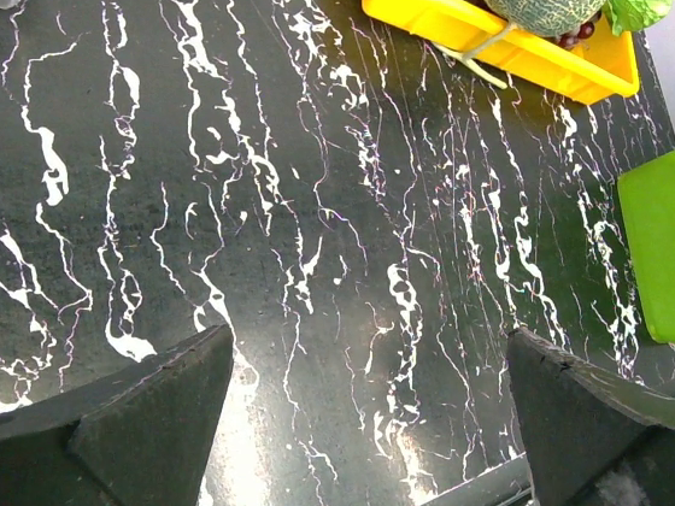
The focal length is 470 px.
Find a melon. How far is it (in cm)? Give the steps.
Pixel: (549, 9)
Edges: (492, 9), (599, 9)
Size in pixels = 599 - 492 = 107 px
Actual size ~ 9.3 cm
Depth = focal length * actual size / size in pixels = 470 * 9.3 / 107 = 40.9 cm
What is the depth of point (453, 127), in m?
0.488
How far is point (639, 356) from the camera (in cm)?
57.4
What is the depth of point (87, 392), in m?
0.090
